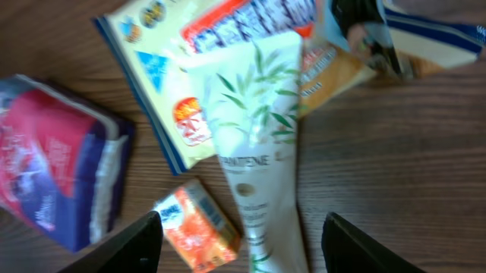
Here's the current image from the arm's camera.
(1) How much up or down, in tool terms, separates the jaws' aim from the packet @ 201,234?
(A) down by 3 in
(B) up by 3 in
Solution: (A)
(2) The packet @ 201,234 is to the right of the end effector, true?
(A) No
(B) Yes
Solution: (A)
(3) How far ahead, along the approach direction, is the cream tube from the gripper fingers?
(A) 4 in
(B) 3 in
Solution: (B)
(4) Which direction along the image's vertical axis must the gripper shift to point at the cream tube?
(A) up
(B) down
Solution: (A)
